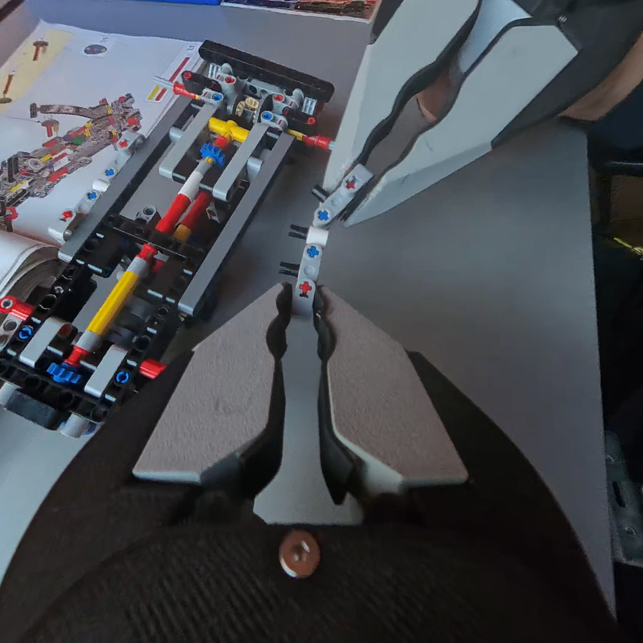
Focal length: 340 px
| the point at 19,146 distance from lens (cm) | 25.6 |
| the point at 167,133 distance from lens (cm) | 18.2 |
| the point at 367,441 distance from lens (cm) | 7.1 |
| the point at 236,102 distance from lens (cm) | 20.4 |
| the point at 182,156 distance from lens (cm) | 17.8 |
